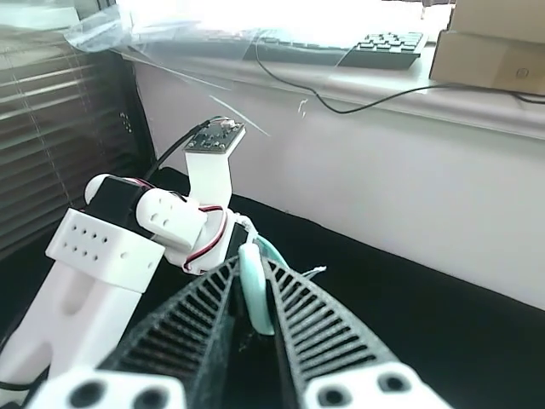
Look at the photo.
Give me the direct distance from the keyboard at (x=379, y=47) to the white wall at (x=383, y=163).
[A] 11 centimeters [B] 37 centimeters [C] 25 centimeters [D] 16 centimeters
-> [D] 16 centimeters
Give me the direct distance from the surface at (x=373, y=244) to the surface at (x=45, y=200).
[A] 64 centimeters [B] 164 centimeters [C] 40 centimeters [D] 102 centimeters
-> [A] 64 centimeters
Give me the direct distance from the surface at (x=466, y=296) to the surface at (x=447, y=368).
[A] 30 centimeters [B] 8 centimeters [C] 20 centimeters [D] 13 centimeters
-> [D] 13 centimeters
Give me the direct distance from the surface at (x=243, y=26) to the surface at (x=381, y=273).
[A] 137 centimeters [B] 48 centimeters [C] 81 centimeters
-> [B] 48 centimeters
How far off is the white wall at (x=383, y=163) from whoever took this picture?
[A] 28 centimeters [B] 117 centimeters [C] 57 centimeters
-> [C] 57 centimeters
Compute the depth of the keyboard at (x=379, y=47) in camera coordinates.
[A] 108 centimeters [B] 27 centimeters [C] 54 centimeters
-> [C] 54 centimeters
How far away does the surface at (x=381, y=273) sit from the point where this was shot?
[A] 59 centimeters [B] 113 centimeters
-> [A] 59 centimeters
